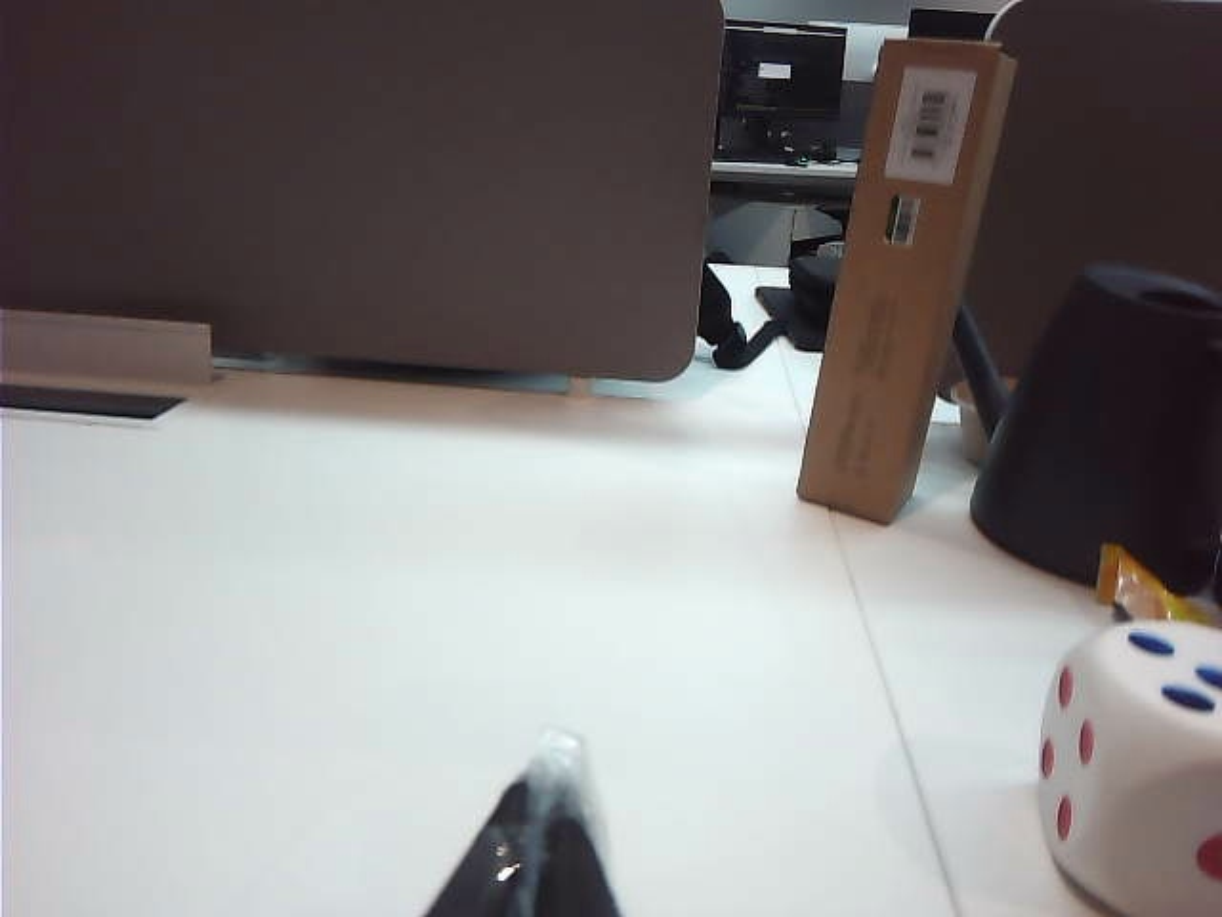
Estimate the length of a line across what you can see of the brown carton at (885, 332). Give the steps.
Actual size ≈ 28.8 cm
Edges: (844, 513), (952, 42)
Size in pixels = √((952 − 844)² + (513 − 42)²) = 483 px
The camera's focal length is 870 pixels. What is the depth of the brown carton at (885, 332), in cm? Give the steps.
Depth = focal length × actual size ÷ size in pixels = 870 × 28.8 ÷ 483 = 51.9 cm
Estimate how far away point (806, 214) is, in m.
3.954
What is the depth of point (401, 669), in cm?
40.5
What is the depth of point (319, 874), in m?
0.298
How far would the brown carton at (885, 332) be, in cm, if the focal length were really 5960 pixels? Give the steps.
Depth = focal length × actual size ÷ size in pixels = 5960 × 28.8 ÷ 483 = 355.4 cm
